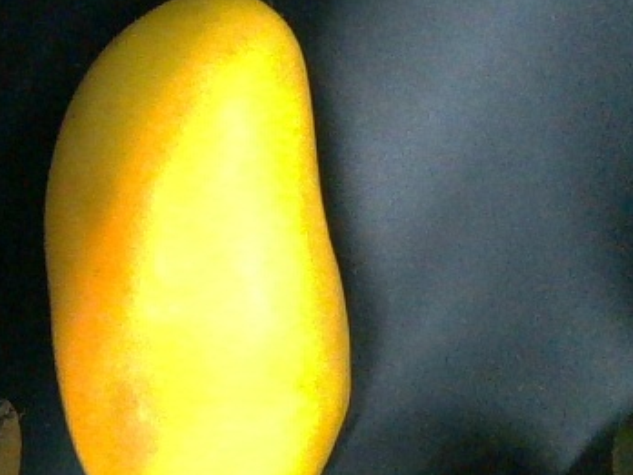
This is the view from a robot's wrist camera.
which nearer pixel (226, 53) vs pixel (430, 241): pixel (226, 53)
the mango at pixel (197, 272) distance from viewpoint: 0.13 m
real distance pixel (590, 108) to the mango at pixel (197, 272): 0.10 m
measured depth of pixel (122, 153): 0.14 m
pixel (535, 312)/pixel (308, 399) farther from lens: pixel (535, 312)
